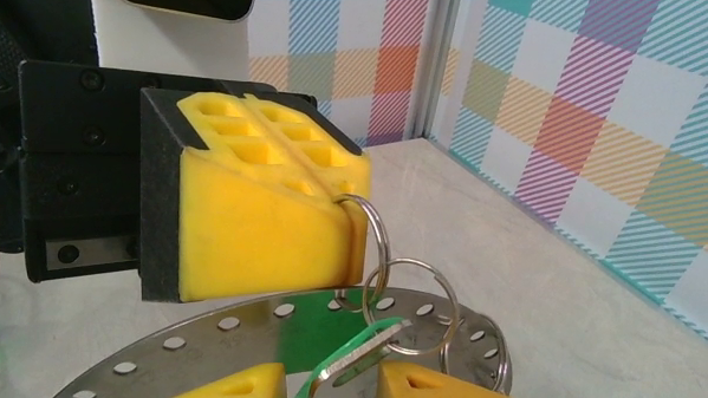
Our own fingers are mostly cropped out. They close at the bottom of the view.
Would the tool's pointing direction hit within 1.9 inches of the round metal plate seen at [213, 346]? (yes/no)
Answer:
Yes
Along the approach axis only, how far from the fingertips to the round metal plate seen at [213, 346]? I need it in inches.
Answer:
I'd say 0.8 inches.
